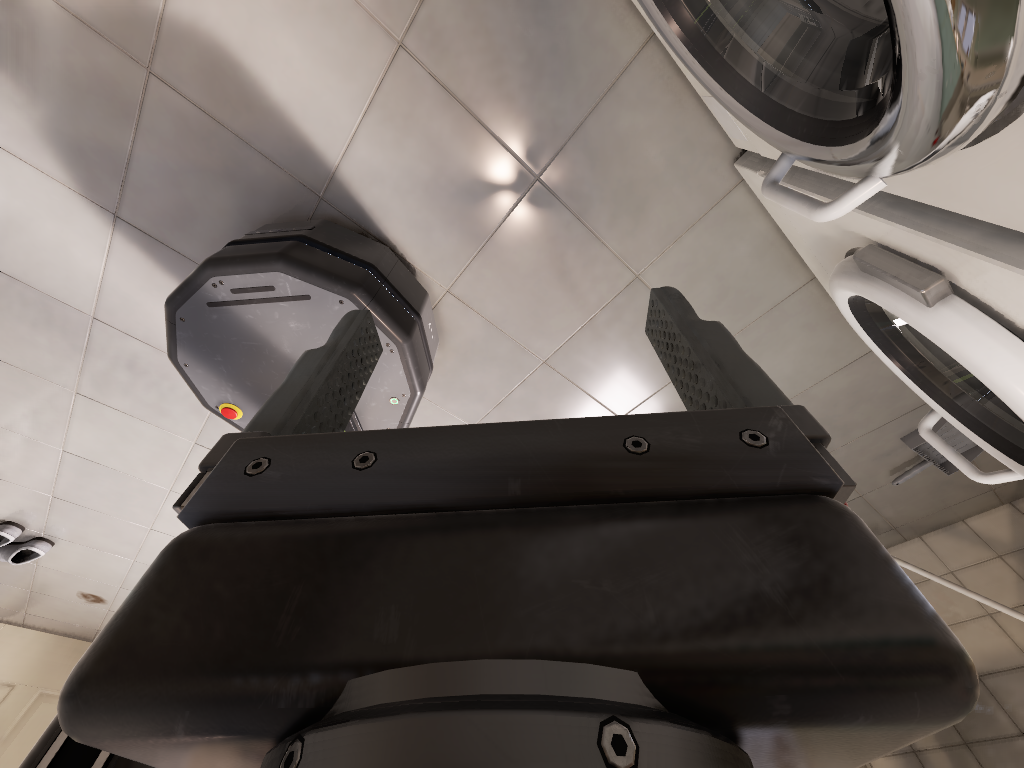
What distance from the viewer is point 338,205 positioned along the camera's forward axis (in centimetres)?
86.5

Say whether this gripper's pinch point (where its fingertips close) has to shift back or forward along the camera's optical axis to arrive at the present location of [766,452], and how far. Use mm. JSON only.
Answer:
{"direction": "back", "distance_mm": 94}

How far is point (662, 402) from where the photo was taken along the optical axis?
3.963ft

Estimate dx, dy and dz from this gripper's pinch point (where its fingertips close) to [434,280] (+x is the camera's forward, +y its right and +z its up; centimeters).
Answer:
(81.1, -19.1, 23.0)

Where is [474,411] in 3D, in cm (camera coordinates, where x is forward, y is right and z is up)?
(123.1, -11.7, -8.6)

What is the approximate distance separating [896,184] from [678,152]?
45.2 cm

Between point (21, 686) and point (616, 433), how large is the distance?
3668 millimetres

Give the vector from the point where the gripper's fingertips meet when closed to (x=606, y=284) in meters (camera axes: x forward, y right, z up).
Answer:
(0.814, 0.235, 0.221)

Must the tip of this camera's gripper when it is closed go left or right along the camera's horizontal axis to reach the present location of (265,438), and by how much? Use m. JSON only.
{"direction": "left", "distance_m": 0.050}

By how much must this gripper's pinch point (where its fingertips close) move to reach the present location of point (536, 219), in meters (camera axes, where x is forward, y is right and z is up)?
(0.721, 0.056, 0.343)

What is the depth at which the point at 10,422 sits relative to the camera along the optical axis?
126.3 cm

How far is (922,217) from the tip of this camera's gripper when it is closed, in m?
0.560

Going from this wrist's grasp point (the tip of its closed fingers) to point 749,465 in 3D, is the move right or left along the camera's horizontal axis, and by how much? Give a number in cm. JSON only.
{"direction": "right", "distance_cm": 4.1}

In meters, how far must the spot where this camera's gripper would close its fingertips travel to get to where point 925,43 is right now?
0.289

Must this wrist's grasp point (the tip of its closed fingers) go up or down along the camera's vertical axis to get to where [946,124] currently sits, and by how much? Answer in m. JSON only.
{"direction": "up", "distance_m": 0.144}

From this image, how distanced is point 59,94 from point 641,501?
125.0cm

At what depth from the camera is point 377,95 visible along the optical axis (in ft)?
2.450

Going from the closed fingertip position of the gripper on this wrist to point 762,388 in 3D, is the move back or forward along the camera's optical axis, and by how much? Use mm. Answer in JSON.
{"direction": "back", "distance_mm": 62}

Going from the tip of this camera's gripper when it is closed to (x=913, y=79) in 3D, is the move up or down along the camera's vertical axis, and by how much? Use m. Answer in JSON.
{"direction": "up", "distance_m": 0.161}

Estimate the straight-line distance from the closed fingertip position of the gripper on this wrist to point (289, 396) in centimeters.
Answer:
8.5
